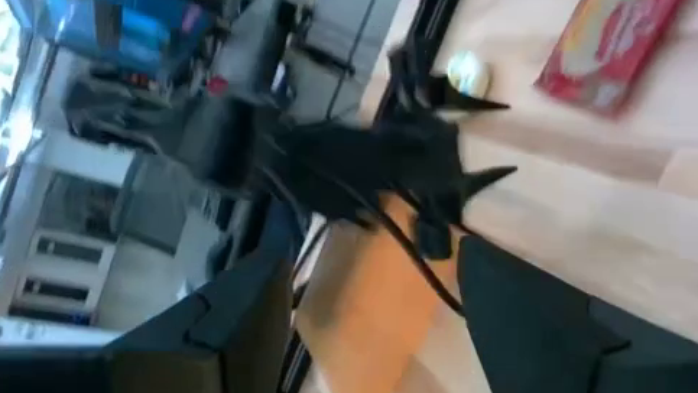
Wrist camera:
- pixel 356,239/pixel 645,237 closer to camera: pixel 645,237
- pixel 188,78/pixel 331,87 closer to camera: pixel 188,78
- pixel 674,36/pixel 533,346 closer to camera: pixel 533,346
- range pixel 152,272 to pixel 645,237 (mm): 4895
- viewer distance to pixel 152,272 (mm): 4683
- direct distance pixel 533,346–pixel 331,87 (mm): 2819
